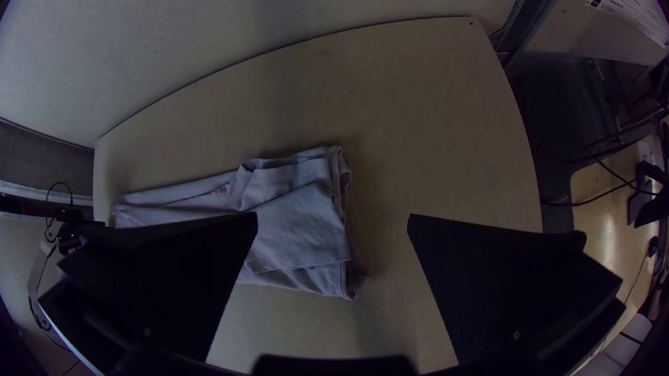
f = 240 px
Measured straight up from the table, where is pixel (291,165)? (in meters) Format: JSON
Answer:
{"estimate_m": 0.022}
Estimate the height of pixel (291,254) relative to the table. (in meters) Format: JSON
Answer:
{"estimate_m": 0.023}
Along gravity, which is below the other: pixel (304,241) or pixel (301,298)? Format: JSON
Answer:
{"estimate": "pixel (301,298)"}
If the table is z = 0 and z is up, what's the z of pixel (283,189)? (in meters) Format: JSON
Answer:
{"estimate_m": 0.026}
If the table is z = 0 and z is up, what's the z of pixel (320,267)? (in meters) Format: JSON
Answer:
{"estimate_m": 0.029}
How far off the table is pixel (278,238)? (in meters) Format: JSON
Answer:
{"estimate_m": 0.019}
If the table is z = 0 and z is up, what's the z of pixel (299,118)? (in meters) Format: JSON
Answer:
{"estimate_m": 0.000}
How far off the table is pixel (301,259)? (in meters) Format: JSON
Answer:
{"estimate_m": 0.027}
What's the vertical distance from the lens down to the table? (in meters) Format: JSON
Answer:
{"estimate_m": 0.345}
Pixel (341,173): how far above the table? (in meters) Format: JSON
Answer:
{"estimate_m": 0.017}
